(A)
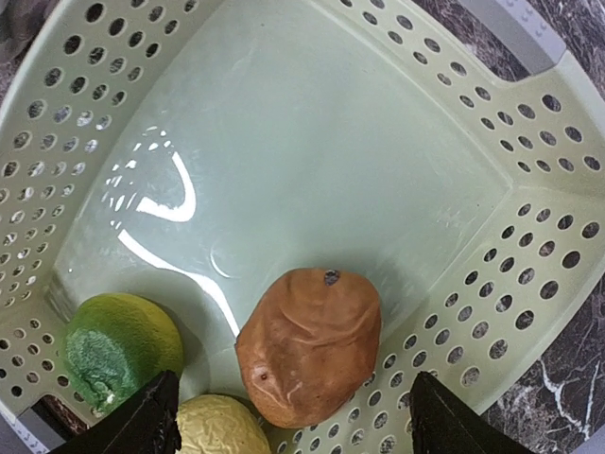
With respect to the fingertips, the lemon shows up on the left side of the frame.
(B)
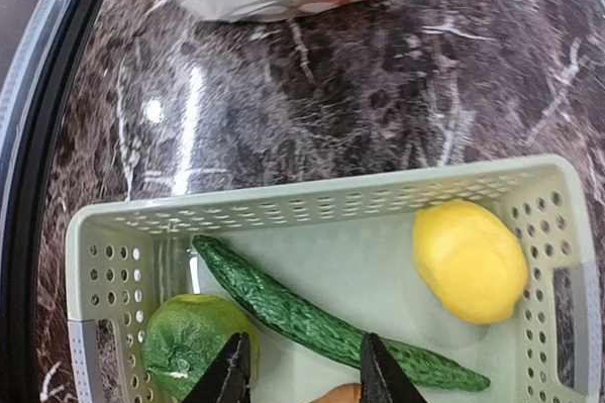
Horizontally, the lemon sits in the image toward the right.
